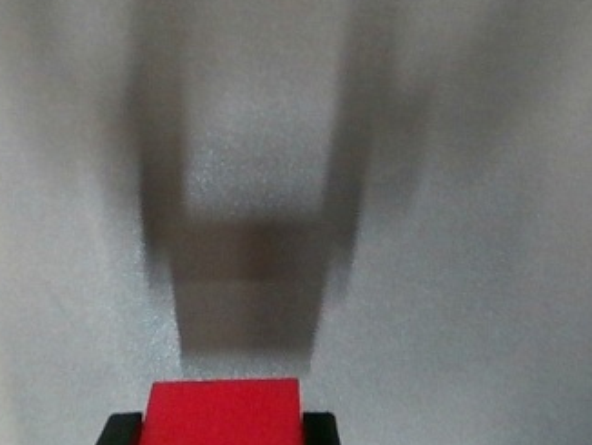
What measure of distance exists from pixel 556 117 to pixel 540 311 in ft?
0.182

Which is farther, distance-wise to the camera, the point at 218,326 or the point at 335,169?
the point at 218,326

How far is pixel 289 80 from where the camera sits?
15.6 cm

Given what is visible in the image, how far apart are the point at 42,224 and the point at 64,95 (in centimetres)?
3.5

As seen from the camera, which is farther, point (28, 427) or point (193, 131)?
point (28, 427)

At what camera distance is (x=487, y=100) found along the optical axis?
159 millimetres

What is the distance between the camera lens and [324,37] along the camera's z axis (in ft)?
0.495

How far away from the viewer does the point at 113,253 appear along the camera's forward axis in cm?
17.7

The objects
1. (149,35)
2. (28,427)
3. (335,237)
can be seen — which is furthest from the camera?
(28,427)

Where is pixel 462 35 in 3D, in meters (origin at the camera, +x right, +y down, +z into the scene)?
(0.036, -0.040, 0.152)

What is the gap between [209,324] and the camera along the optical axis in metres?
0.189

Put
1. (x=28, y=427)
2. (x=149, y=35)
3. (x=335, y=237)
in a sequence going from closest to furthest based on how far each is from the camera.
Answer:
(x=149, y=35) → (x=335, y=237) → (x=28, y=427)

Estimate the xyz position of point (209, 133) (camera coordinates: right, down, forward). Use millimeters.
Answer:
(-20, -21, 161)

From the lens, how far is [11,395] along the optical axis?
0.199 meters

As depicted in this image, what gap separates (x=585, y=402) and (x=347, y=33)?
13.0cm

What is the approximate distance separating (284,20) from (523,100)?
0.188 feet

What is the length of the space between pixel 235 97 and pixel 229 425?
0.073 metres

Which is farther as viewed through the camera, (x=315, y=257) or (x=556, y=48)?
(x=315, y=257)

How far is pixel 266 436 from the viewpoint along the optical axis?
0.500 ft

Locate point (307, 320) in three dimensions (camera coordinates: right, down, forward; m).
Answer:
(0.003, 0.026, 0.189)

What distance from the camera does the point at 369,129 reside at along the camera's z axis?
0.162m

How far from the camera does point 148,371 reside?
0.645 feet

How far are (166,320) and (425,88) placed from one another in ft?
0.296
